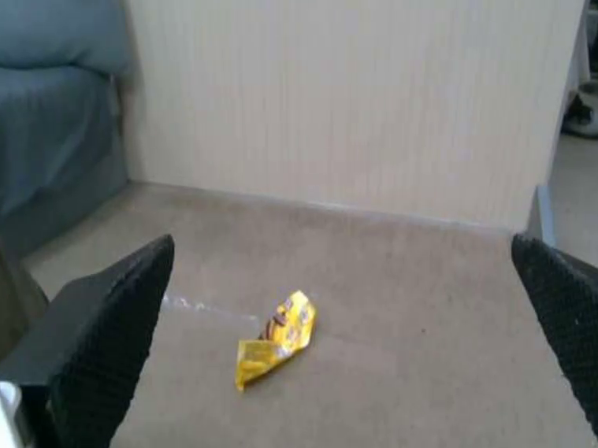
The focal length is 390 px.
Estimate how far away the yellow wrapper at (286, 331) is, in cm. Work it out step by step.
Actual size ~ 19.1 cm
Endpoints: (235, 376), (314, 307)
Size in pixels = sqrt((314 - 235)**2 + (376 - 307)**2) = 105 px
Depth = focal length * actual size / size in pixels = 390 * 19.1 / 105 = 70.9 cm
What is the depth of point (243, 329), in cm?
75.2
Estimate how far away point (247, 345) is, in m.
0.616
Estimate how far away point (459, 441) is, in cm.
56.8
